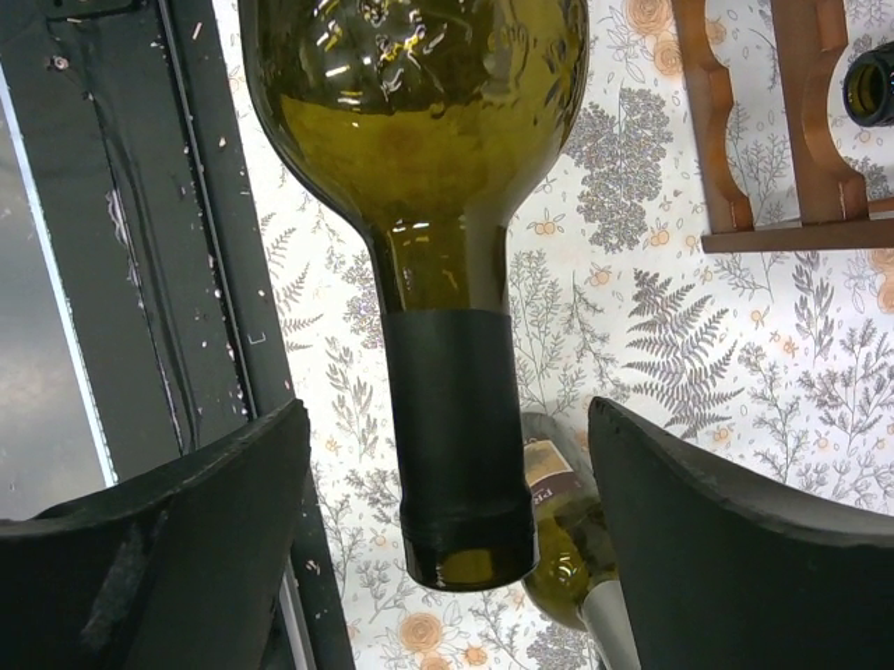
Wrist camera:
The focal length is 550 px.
To line up with the gripper, the wine bottle near (870, 73) must be moved to the left in this image.
the depth move for the wine bottle near (870, 73) to reach the scalloped rail near (812, 27), relative to the camera, is farther
For the scalloped rail near (812, 27) to line up with the gripper, a person would need to move it in this view to the left.
